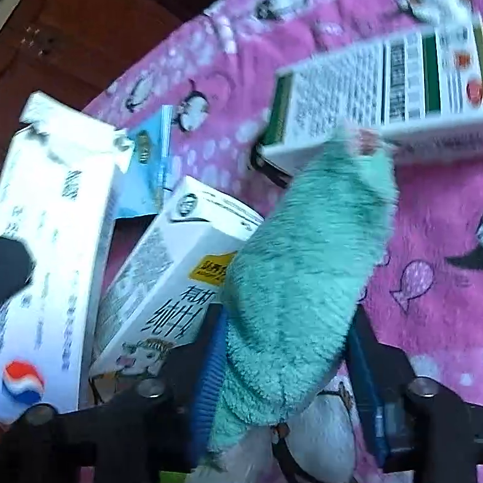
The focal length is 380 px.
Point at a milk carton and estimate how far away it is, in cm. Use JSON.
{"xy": [164, 276], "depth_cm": 15.6}
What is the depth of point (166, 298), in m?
0.162
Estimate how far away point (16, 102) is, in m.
0.797
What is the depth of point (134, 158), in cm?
25.8
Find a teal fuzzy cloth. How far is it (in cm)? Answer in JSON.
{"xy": [306, 270], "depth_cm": 10.4}
